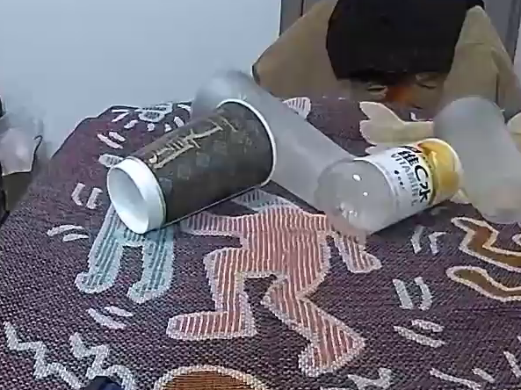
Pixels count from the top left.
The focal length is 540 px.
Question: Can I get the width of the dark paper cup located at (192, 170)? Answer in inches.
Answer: approximately 2.8 inches

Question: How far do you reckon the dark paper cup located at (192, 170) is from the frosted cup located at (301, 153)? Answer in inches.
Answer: approximately 4.2 inches

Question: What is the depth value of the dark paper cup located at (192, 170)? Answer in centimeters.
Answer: approximately 42.6 centimeters

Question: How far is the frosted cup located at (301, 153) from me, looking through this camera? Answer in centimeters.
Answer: approximately 49.0 centimeters

